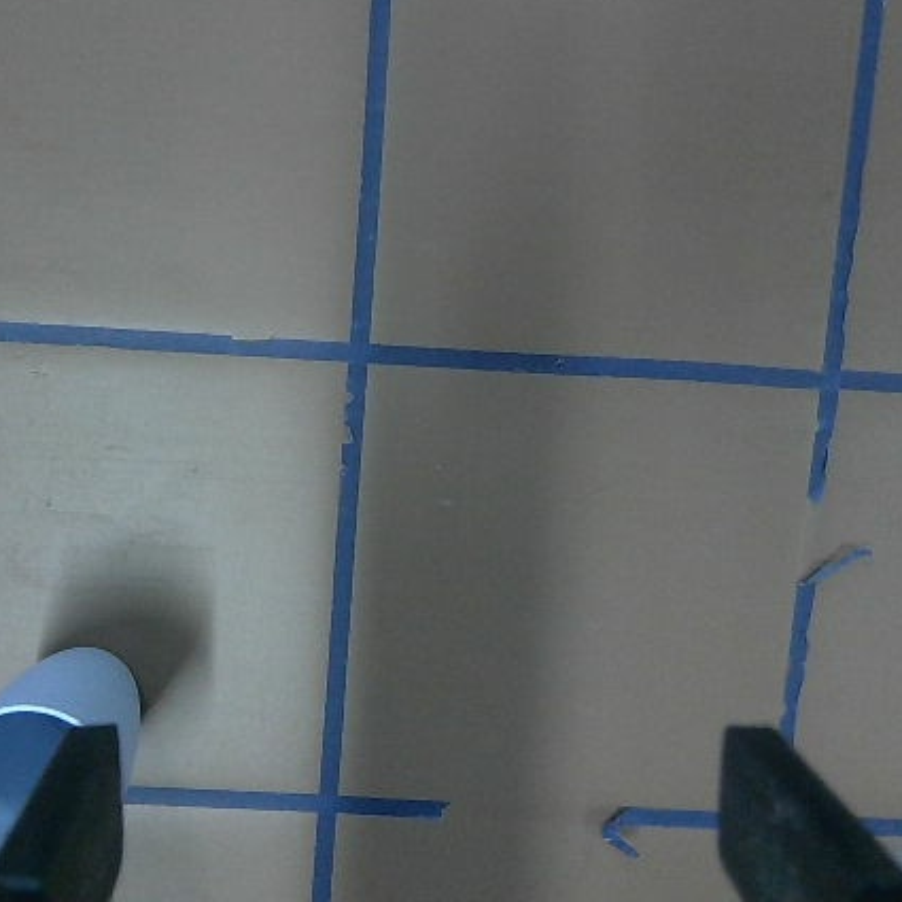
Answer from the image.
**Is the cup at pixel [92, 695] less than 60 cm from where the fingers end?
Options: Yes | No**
Yes

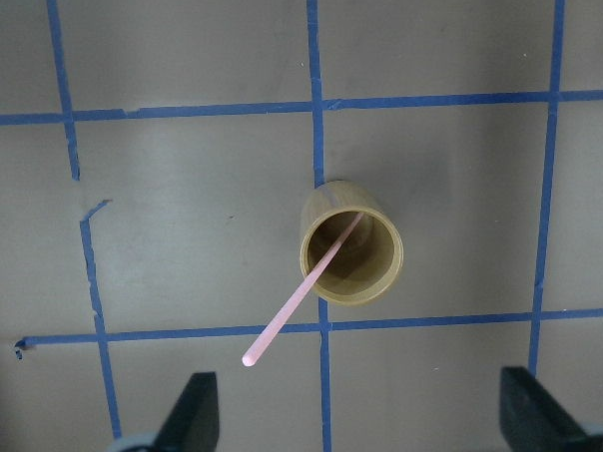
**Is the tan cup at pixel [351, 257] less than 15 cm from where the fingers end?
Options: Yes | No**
No

